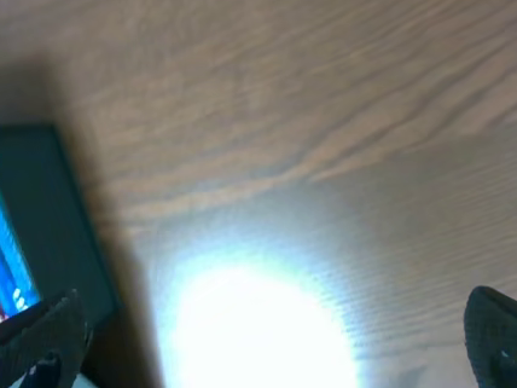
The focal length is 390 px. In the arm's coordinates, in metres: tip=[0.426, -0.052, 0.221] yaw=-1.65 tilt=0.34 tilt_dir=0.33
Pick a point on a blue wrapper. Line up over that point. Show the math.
Blue wrapper: pixel (13, 288)
Going straight down, the gripper lands at: (310, 186)
Offset right in the picture: about -0.213 m
Offset up in the picture: about -0.070 m
Picture right, in the arm's axes = (cos(yaw), sin(yaw)) = (cos(-1.65), sin(-1.65)) = (-0.079, -0.997)
Picture up, in the arm's axes = (-sin(yaw), cos(yaw)) = (0.997, -0.079)
Move = offset right * picture right + offset up * picture up = -0.213 * (-0.079, -0.997) + (-0.070) * (0.997, -0.079) = (-0.053, 0.218) m
New position = tip + move = (0.426, -0.052) + (-0.053, 0.218) = (0.373, 0.166) m
Distance to move = sqrt((-0.053)^2 + 0.218^2) = 0.224 m
Lined up to begin with (within 0.02 m)? 0.224 >= 0.02, so no
